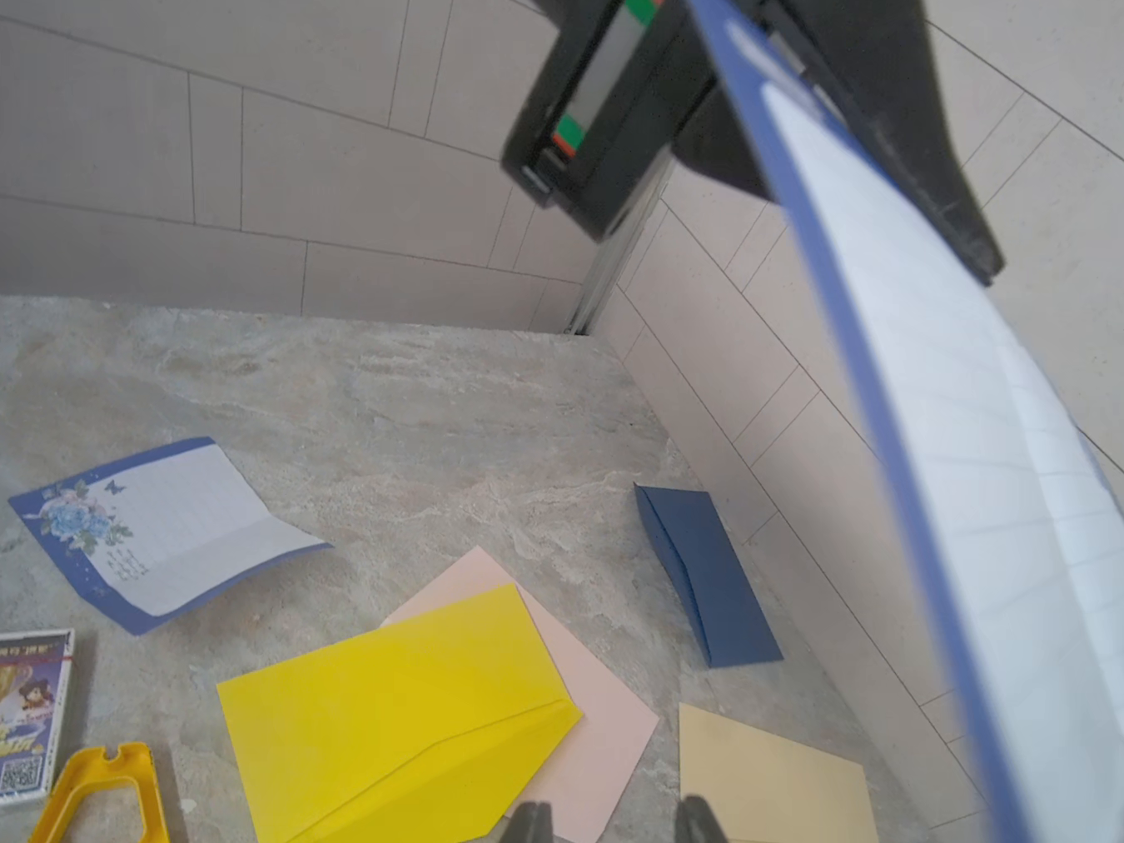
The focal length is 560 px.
1. If the image were mirrored left-to-right, which side would the yellow envelope at (x=396, y=731) be on relative to the navy envelope at (x=679, y=516), right or left?
right
2. Wiping the photo from its left edge toward its right edge, which gets reached sooner, the yellow envelope at (x=396, y=731) or the navy envelope at (x=679, y=516)?
the yellow envelope
